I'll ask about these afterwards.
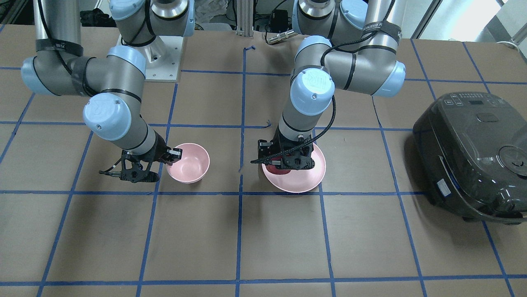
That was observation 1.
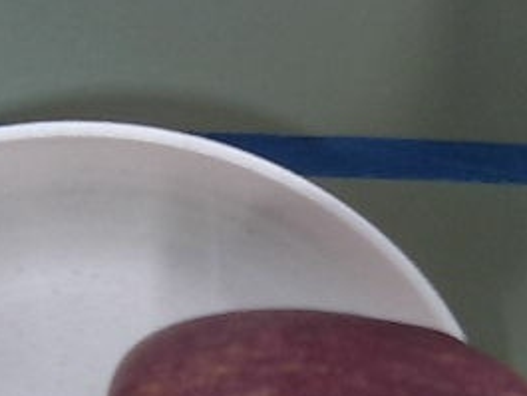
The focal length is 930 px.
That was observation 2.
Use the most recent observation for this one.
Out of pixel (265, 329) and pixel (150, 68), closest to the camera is pixel (265, 329).
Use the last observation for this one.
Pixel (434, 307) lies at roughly 20.1 cm from the camera.
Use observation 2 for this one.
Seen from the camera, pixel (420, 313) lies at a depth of 20.4 cm.
